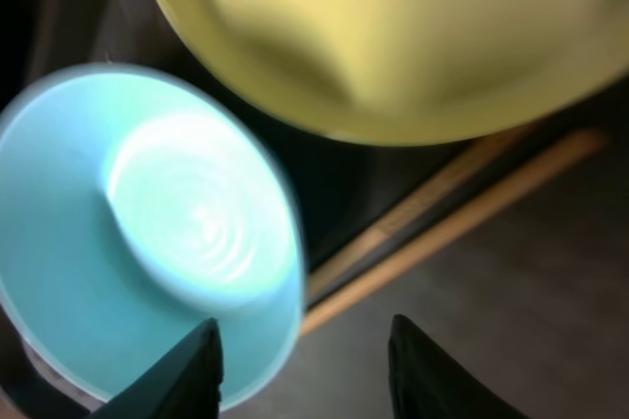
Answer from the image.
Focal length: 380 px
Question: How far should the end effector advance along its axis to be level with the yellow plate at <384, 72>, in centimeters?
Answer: ~7.8 cm

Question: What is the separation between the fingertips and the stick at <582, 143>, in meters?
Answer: ~0.122 m

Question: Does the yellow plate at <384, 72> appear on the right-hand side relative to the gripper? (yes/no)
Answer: Yes

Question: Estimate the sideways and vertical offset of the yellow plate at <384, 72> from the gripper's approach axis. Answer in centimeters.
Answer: Right 3.2 cm and up 5.9 cm

